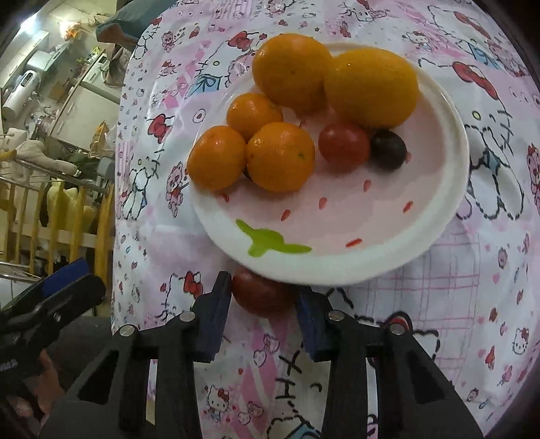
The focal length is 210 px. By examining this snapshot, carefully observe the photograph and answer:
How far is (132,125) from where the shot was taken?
0.296 metres

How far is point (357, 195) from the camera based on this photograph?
0.387 ft

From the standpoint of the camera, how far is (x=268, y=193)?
0.471 ft

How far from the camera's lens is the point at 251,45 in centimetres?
17.8

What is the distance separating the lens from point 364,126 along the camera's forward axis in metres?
0.102

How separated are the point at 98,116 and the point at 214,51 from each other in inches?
93.56

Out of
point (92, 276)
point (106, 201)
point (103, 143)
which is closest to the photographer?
point (92, 276)

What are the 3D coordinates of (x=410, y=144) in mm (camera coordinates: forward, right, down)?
(102, 96, -52)

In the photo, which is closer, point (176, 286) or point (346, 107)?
point (346, 107)

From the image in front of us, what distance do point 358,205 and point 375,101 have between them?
0.205 feet

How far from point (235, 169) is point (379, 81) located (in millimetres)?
98

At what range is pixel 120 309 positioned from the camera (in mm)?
191

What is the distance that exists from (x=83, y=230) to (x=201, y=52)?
1587 millimetres

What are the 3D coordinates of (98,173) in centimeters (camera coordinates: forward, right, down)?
(142.9, -149.7, -47.1)

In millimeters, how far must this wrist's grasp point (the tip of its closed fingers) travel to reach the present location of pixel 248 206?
52

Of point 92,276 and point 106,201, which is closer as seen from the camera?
point 92,276

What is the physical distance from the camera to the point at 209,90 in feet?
0.620

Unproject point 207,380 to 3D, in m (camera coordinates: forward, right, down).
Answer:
(0.134, -0.046, 0.129)

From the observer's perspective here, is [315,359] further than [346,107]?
No

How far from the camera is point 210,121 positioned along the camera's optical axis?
164 millimetres

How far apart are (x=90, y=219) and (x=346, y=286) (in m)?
1.860

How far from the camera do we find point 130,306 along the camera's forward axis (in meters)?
0.184

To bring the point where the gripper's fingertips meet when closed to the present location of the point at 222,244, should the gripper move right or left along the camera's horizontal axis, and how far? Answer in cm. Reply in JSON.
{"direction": "left", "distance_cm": 2.4}

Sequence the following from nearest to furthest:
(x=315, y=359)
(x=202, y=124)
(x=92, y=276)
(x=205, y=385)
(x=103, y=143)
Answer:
1. (x=315, y=359)
2. (x=92, y=276)
3. (x=205, y=385)
4. (x=202, y=124)
5. (x=103, y=143)

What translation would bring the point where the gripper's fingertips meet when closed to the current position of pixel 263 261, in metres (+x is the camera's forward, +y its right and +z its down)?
(-0.020, 0.000, -0.017)

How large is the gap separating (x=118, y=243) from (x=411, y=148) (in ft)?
0.983

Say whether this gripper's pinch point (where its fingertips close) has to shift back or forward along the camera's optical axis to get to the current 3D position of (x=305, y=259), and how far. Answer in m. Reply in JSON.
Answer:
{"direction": "back", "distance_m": 0.026}
